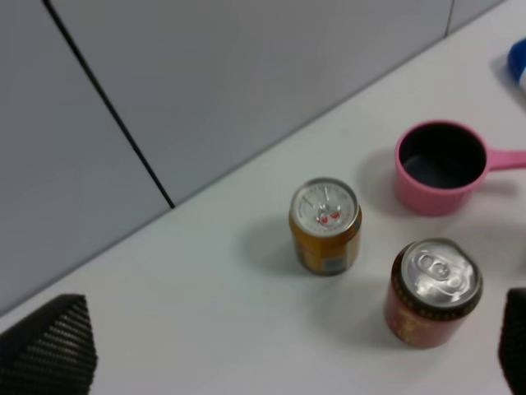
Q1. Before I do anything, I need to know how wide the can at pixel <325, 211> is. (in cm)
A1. That'd be about 5.7 cm.

